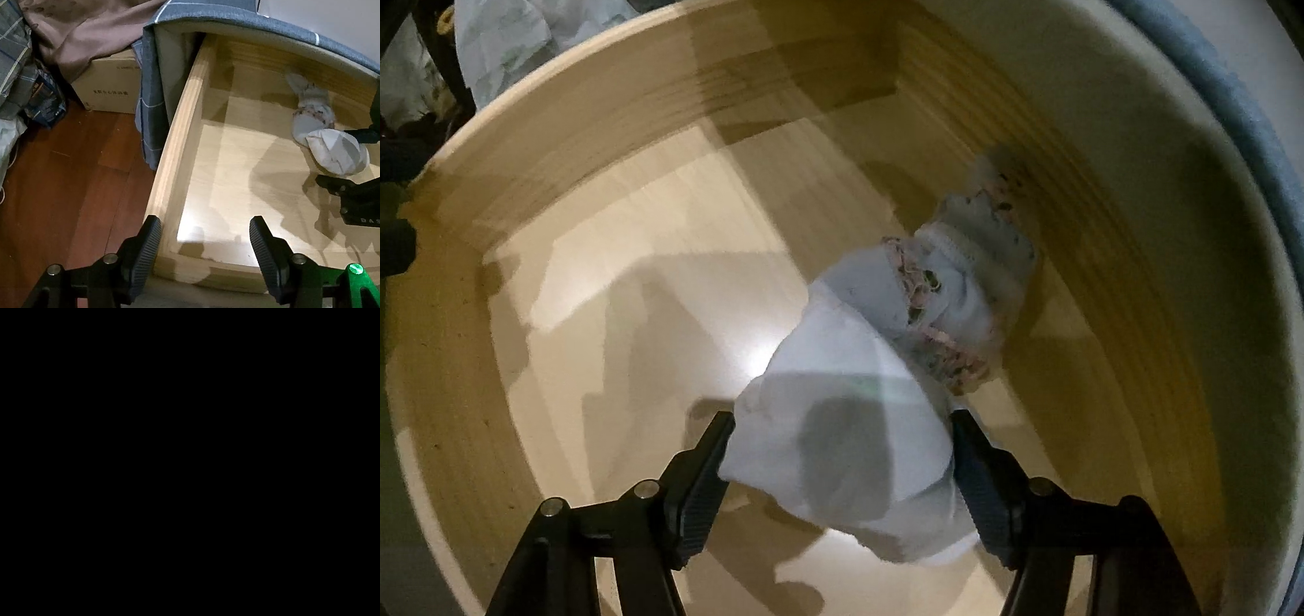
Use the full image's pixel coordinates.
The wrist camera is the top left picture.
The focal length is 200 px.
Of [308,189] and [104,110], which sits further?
[104,110]

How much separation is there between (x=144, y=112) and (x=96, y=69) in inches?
12.96

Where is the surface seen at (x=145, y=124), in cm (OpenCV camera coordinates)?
(-6.5, -4.2, 29.1)

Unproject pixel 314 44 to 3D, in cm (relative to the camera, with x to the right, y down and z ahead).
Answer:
(9.6, -8.9, 12.1)

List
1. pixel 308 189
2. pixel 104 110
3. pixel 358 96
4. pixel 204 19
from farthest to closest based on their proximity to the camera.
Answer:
1. pixel 104 110
2. pixel 358 96
3. pixel 308 189
4. pixel 204 19

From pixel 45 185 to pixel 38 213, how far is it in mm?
99

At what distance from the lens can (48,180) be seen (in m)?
0.555

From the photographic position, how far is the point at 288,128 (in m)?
0.248

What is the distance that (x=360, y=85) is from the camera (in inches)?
9.22

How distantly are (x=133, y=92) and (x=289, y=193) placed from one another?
48.3cm

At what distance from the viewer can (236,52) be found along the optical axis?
270 mm

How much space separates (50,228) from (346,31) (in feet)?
2.488

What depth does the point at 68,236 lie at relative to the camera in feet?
1.570

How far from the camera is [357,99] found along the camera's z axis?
26.2 cm

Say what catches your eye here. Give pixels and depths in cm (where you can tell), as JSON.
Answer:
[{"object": "drawer", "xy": [194, 122]}, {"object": "cardboard box", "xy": [109, 85], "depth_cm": 52.6}, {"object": "floor", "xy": [52, 168], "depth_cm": 57.3}]

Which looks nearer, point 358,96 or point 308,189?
point 308,189

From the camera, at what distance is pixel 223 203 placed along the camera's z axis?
0.208 metres

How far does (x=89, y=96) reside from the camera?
1.926 ft
